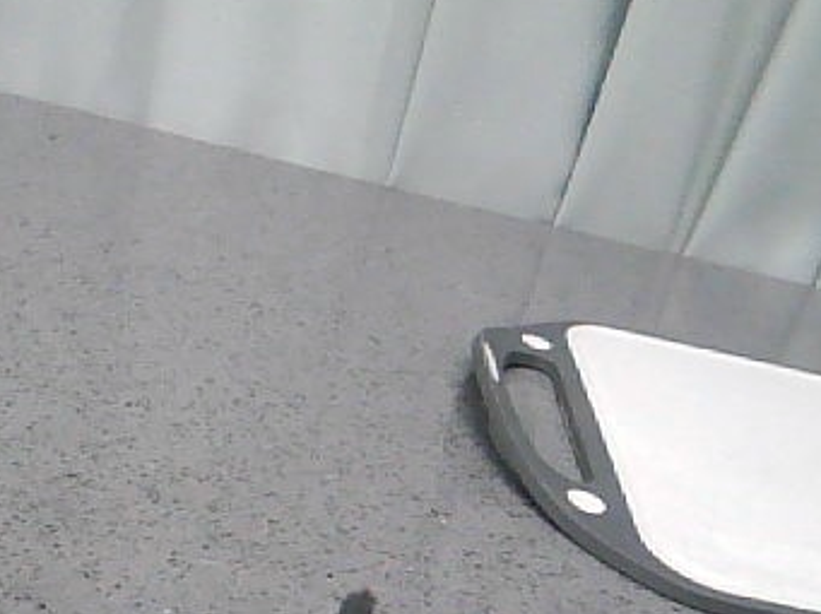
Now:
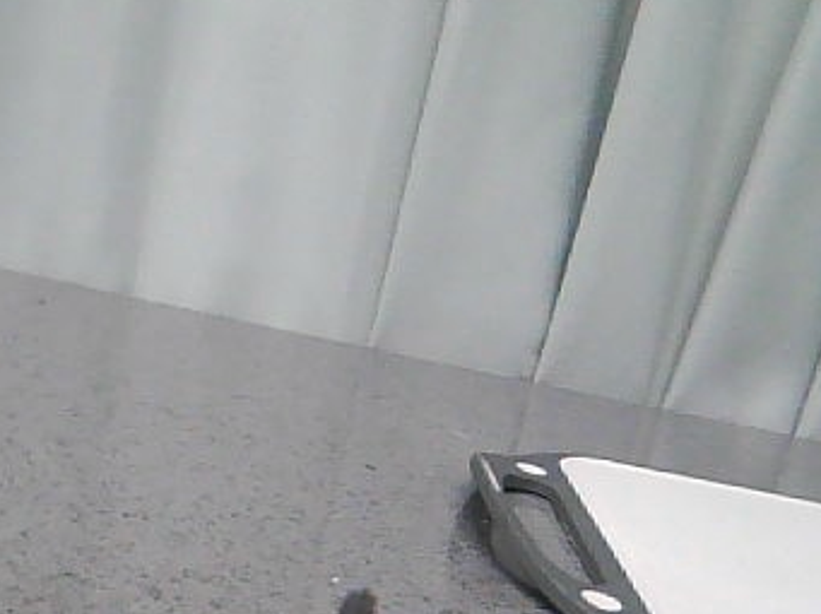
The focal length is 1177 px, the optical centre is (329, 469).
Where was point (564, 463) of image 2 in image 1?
[570, 334]
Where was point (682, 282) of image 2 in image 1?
[715, 128]
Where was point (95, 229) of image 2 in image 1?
[108, 56]
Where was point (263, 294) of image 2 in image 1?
[281, 129]
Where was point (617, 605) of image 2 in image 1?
[601, 506]
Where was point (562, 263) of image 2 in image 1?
[591, 105]
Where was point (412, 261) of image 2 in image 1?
[436, 98]
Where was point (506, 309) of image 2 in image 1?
[531, 151]
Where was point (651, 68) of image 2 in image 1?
out of view
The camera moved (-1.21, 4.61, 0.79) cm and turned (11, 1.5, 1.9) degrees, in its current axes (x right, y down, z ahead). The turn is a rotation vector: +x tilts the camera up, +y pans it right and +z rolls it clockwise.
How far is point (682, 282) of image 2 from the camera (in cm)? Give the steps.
Same point in image 1: (715, 128)
Lens distortion: small
With the camera's turn undone = (715, 128) rotated by (-11, -1.5, -1.9) degrees = (660, 353)
Parallax in y = 353 − 282 = 71 px
Pixels from centre = 353 − 469 = -116 px
Depth = (focal length × move down − pixels from centre × move ahead) / parallax = (1177 × 4.61 − (-116) × 0.79) / 71 = (5425.97 − (-91.64)) / 71 = 5517.61 / 71 = 77.7 cm
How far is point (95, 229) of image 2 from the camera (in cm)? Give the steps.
Same point in image 1: (108, 56)
Lens distortion: small
With the camera's turn undone = (108, 56) rotated by (-11, -1.5, -1.9) degrees = (77, 303)
Parallax in y = 303 − 229 = 74 px
Pixels from centre = 303 − 469 = -166 px
Depth = (focal length × move down − pixels from centre × move ahead) / parallax = (1177 × 4.61 − (-166) × 0.79) / 74 = (5425.97 − (-131.14)) / 74 = 5557.11 / 74 = 75.1 cm
